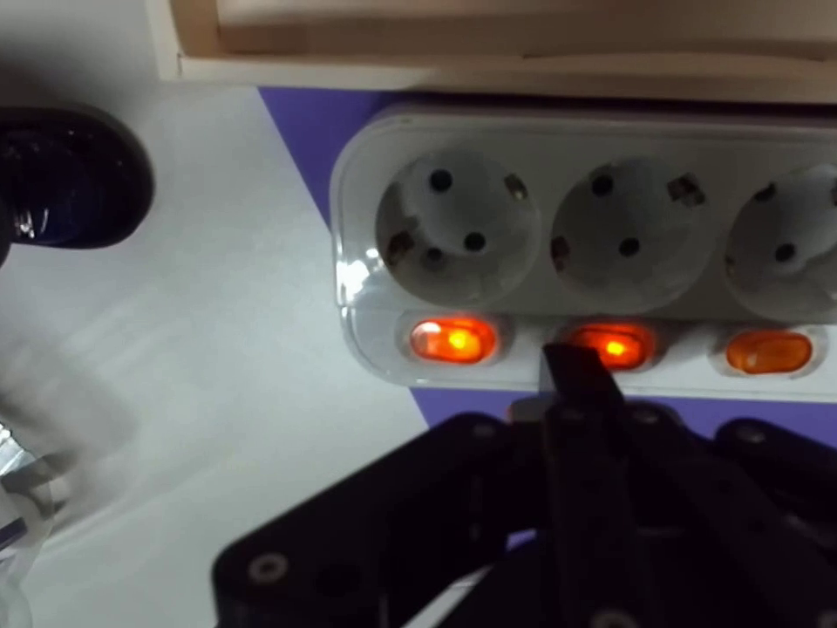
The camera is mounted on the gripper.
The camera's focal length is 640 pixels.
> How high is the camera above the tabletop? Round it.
roughly 19 centimetres
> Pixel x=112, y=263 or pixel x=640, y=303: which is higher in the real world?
pixel x=640, y=303
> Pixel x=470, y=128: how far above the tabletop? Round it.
roughly 4 centimetres
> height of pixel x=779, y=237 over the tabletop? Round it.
roughly 2 centimetres
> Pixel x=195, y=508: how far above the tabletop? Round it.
roughly 0 centimetres
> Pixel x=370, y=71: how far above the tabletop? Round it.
roughly 3 centimetres
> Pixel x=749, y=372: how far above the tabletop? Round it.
roughly 4 centimetres
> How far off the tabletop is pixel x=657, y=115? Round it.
roughly 3 centimetres
